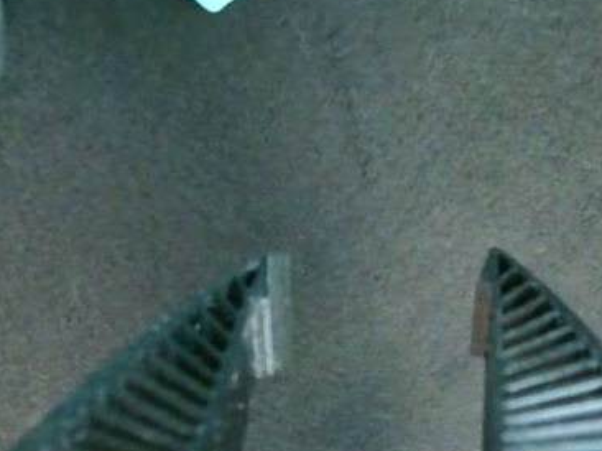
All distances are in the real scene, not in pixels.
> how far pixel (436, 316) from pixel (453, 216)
About 1.2 inches.
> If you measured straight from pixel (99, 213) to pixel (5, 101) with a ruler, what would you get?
Just about 1.5 inches.
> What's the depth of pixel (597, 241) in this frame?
About 7.9 inches from the camera.
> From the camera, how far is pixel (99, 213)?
Somewhere near 8.6 inches.
